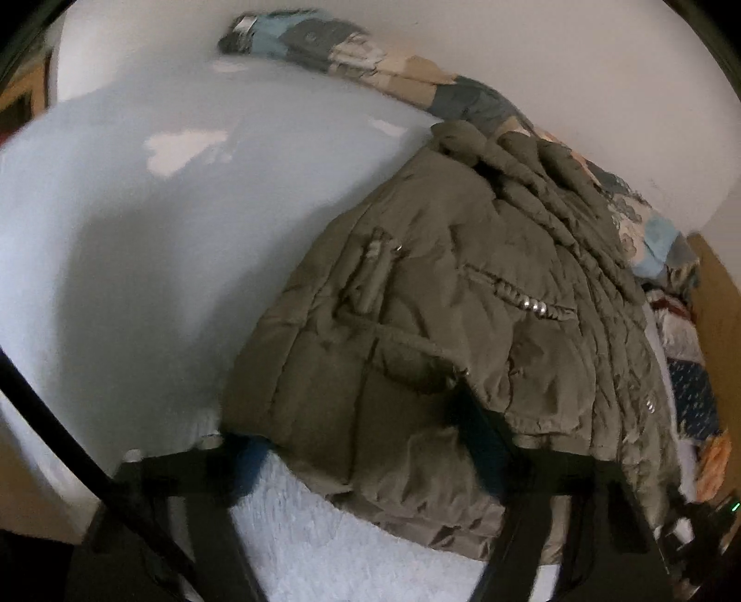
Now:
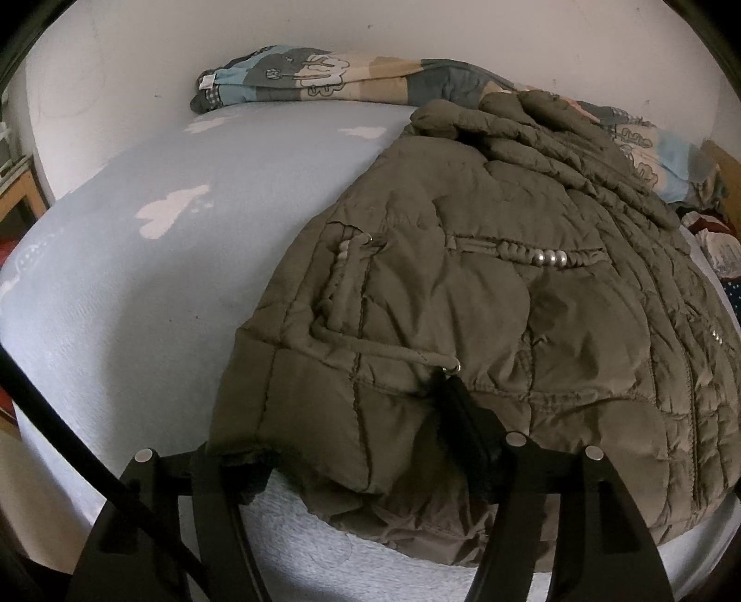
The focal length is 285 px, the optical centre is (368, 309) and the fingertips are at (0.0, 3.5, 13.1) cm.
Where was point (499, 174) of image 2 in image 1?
[505, 215]
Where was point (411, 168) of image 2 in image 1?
[435, 188]
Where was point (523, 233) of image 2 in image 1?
[517, 277]
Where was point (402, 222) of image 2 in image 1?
[423, 238]
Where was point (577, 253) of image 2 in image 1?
[554, 308]
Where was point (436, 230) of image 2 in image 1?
[450, 254]
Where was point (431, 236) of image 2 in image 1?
[446, 258]
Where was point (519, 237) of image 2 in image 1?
[513, 281]
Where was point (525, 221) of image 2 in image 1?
[520, 266]
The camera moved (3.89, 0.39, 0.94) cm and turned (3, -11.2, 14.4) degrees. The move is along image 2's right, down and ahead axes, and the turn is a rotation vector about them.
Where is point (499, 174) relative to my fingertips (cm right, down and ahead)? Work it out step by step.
In image 1: (505, 215)
Lens distortion: too large to triangulate
Depth by eye ~ 21.7 cm
Right of the camera ~ 11.8 cm
Down from the camera ~ -12.2 cm
Offset = (right, down, depth) - fingertips = (11.8, -12.2, 21.7) - (0.0, 3.5, 13.1) = (11.8, -15.7, 8.6) cm
Between the fingers? no
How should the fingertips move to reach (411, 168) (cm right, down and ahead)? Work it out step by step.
In image 1: (435, 188)
Lens distortion: small
Corrected for the turn = (435, 188) rotated by (-3, 11.2, -14.4) degrees = (462, 179)
Disparity in x = 462 - 411 = 51 px
Pixels from centre = 462 - 368 = 94 px
Depth = (focal length * move right - pixels from centre * move ahead) / disparity = (285 * 3.89 - 94 * 0.94) / 51 = (1108.65 - 88.36) / 51 = 1020.29 / 51 = 20.0 cm
Right of the camera ~ 3.3 cm
Down from the camera ~ -10.9 cm
Offset = (right, down, depth) - fingertips = (3.3, -10.9, 20.0) - (0.0, 3.5, 13.1) = (3.3, -14.4, 6.9) cm
Between the fingers? no
